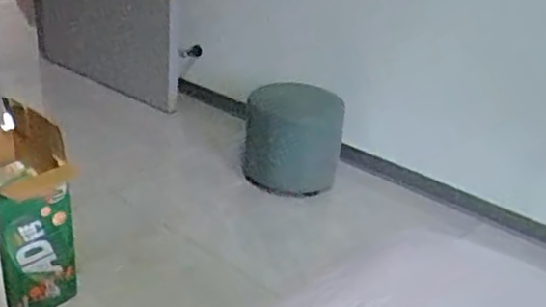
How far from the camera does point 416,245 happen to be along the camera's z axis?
5.021ft

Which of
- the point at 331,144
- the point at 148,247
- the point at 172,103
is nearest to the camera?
the point at 148,247

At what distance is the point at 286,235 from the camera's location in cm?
169.7

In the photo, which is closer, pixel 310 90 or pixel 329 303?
pixel 329 303

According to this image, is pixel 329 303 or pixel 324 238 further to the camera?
pixel 324 238

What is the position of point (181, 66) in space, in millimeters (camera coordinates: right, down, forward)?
(-345, -329, 2343)

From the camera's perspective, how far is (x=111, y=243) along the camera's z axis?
152.0cm

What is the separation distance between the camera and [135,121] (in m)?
2.155

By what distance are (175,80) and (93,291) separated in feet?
3.432

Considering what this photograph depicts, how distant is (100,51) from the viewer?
2232mm

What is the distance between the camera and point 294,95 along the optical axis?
1.812 meters

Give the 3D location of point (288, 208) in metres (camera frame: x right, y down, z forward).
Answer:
(0.043, 0.153, 1.750)

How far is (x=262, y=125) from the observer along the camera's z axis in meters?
1.857

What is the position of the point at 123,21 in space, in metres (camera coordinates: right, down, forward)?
(-0.532, -0.470, 2.207)

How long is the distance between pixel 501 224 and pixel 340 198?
426mm

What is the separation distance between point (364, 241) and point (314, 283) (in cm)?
17.0

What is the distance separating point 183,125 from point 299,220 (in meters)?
0.637

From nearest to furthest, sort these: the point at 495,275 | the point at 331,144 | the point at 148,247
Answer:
the point at 495,275
the point at 148,247
the point at 331,144

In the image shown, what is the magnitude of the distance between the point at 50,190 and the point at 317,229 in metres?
0.786

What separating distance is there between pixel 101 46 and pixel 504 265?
1.532m

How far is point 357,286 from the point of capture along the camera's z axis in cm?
156.8

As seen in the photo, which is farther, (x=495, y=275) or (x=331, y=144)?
(x=331, y=144)

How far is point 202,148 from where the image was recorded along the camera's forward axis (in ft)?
6.725
